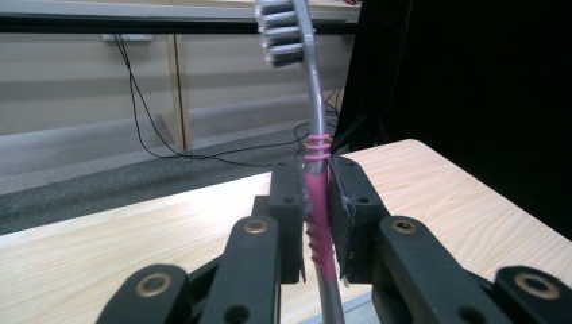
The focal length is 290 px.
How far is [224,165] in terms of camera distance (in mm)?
1503

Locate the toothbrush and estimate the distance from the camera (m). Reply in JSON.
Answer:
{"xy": [317, 196], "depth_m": 0.097}

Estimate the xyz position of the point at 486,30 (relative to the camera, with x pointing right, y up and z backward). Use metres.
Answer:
(0.693, 0.457, -1.005)

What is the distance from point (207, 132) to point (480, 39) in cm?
133.9

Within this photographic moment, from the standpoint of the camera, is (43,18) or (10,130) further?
(10,130)

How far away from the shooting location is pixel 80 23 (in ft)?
2.301

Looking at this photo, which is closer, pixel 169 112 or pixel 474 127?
pixel 474 127

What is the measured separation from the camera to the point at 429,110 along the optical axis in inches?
51.00

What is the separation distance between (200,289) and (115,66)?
1306mm

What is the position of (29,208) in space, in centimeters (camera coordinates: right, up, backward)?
(-100.3, -18.0, -113.2)

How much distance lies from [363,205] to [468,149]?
129.7cm

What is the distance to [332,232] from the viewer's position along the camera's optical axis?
9.3cm

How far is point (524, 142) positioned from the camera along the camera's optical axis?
38.48 inches

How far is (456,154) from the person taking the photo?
1.216 metres

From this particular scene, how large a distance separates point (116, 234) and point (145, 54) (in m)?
1.029

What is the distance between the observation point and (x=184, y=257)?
33.5cm

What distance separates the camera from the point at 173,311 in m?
0.051

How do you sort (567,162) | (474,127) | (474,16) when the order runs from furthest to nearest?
1. (474,127)
2. (474,16)
3. (567,162)
